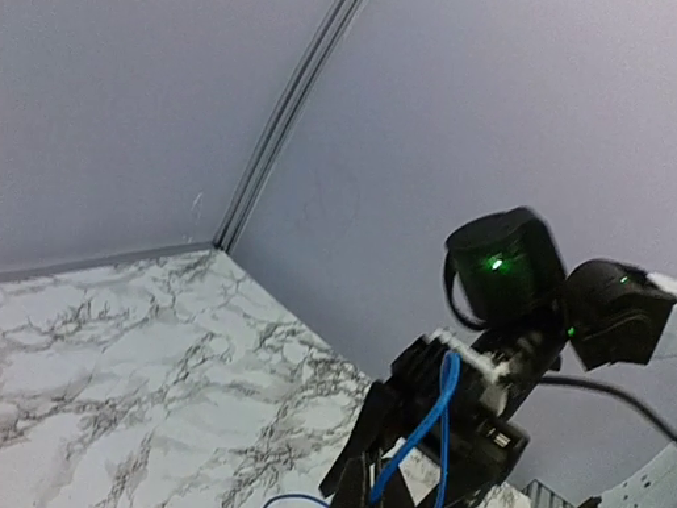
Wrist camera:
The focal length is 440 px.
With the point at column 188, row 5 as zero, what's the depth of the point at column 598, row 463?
About 4 inches
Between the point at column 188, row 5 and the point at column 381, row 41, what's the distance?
About 13 inches
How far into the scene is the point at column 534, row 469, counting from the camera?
About 25 inches
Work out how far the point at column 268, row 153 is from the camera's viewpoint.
About 31 inches
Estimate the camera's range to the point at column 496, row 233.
About 11 inches
